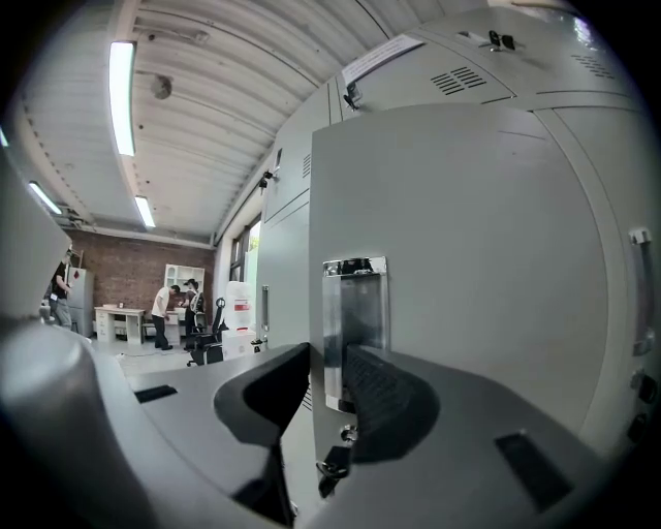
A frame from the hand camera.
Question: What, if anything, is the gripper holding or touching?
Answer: The gripper's jaws are positioned around the shiny metallic handle on the grey cabinet door.

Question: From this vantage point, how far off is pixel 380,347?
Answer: It's about 9.4cm away.

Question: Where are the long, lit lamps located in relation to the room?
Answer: On the ceiling

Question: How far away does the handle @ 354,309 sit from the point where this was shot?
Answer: Looks like 10.3cm.

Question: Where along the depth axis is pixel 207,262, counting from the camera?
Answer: Looks like 346.1cm.

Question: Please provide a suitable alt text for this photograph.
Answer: A fisheye view from a gripper shows a grey metal cabinet in a room with people working in the background.

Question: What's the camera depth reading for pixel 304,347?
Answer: 10.1cm from the camera.

